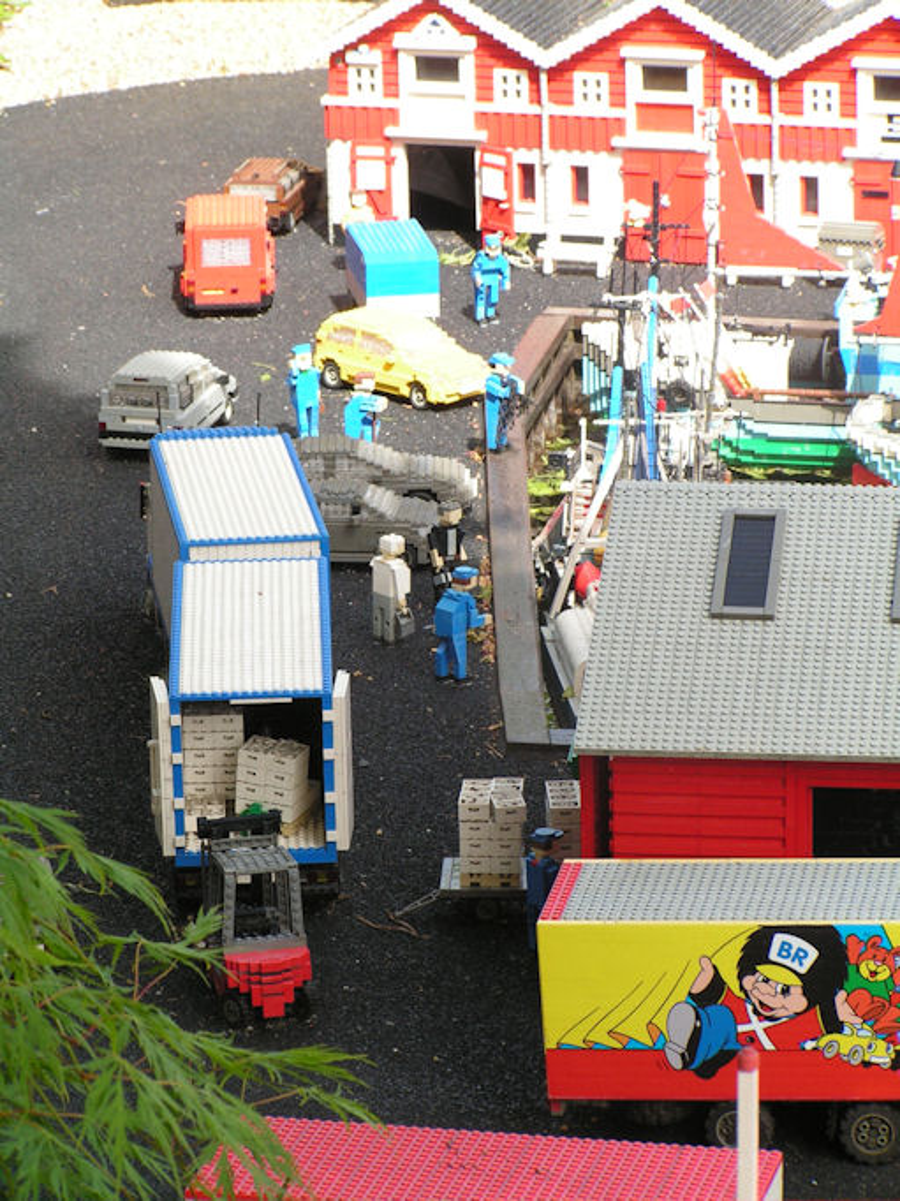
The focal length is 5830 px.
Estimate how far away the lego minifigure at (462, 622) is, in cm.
517.4
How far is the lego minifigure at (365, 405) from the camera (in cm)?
577.2
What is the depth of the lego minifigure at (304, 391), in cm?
587.1
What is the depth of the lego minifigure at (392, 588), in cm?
527.2
